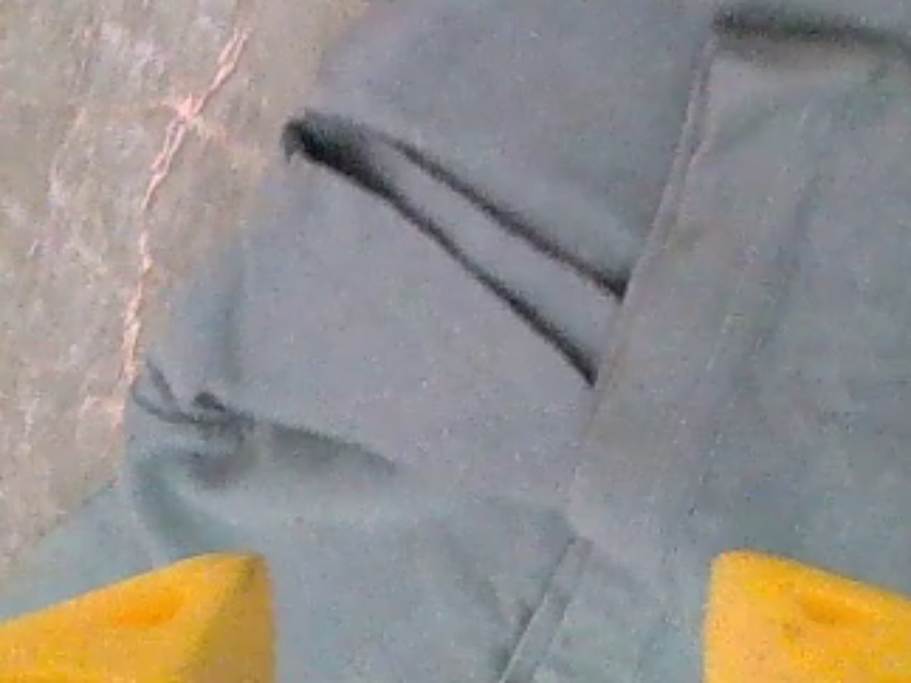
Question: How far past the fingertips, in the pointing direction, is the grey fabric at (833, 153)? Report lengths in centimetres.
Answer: 9.5 cm

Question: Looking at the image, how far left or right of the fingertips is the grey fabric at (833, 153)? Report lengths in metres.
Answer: right by 0.056 m

